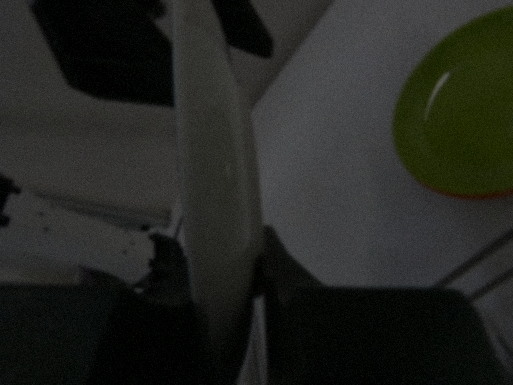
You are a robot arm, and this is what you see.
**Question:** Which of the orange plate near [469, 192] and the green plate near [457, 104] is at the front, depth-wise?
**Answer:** the orange plate

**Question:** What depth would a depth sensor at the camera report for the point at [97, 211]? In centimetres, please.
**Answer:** roughly 79.8 cm

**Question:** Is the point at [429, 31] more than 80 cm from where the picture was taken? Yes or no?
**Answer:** no

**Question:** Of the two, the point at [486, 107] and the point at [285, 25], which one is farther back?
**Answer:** the point at [285, 25]

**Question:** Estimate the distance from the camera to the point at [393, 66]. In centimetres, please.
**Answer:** roughly 36.0 cm

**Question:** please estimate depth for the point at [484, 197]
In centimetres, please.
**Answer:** roughly 23.3 cm

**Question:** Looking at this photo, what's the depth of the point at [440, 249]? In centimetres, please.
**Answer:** roughly 27.0 cm

